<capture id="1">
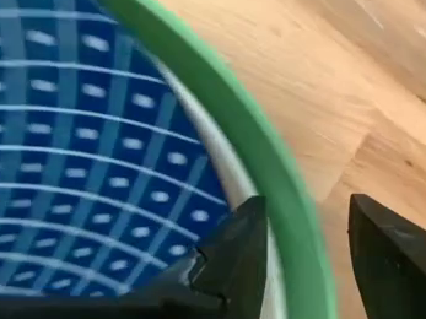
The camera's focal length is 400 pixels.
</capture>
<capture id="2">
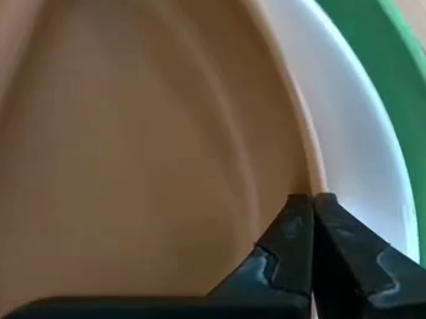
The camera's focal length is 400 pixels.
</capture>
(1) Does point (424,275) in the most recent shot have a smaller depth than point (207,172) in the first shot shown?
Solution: Yes.
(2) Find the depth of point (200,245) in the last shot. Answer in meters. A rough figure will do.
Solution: 0.14 m.
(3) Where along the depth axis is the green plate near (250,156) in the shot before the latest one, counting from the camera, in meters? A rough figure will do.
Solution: 0.13 m.
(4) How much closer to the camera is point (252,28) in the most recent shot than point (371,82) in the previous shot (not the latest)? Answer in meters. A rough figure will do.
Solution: 0.04 m.
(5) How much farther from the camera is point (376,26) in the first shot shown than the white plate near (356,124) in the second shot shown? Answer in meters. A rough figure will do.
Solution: 0.02 m.
